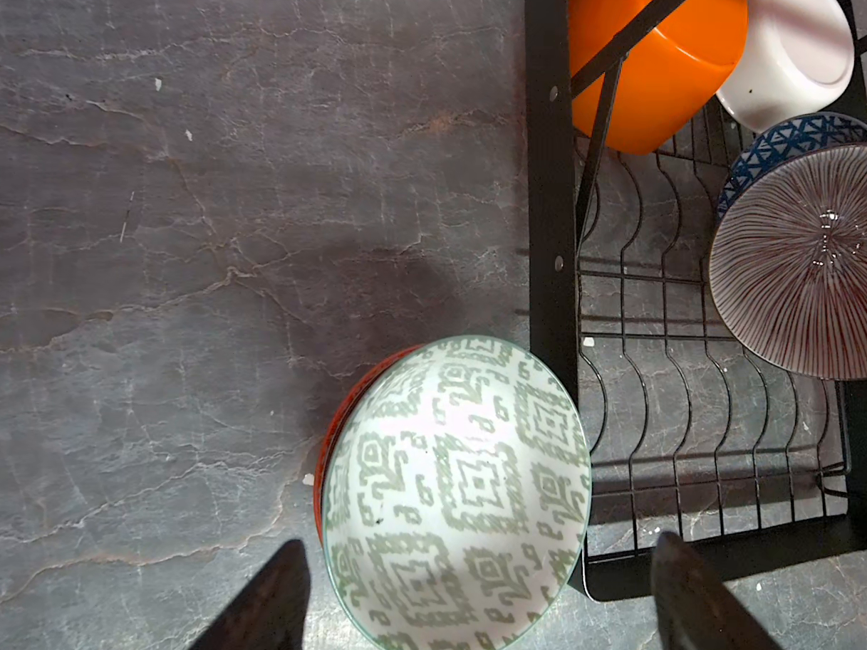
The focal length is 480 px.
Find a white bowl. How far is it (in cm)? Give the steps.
Position in the image: (455, 506)
Edge pixels: (323, 500), (589, 500)
Size in the image = 589 - 323 = 266 px
Physical size: about 11.5 cm
Distance from the camera = focal length * physical size / size in the image = 480 * 11.5 / 266 = 20.8 cm
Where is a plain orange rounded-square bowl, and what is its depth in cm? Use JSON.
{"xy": [683, 61], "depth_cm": 25.9}
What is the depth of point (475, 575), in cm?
21.9
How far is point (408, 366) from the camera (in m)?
0.192
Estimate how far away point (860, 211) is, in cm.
24.8
